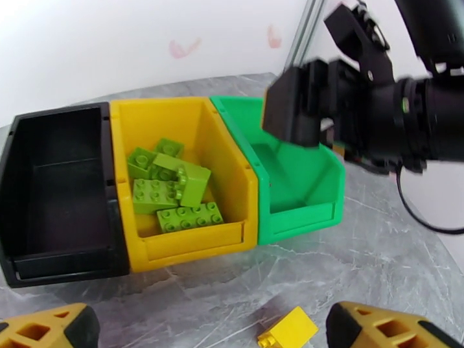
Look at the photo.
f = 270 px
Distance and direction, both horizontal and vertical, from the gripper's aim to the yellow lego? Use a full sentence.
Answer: The horizontal and vertical correction to target the yellow lego is 6 cm right and 12 cm down.
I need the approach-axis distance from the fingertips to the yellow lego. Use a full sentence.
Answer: Only counting the approach direction, the yellow lego is forward of the fingertip plane by 6 cm.
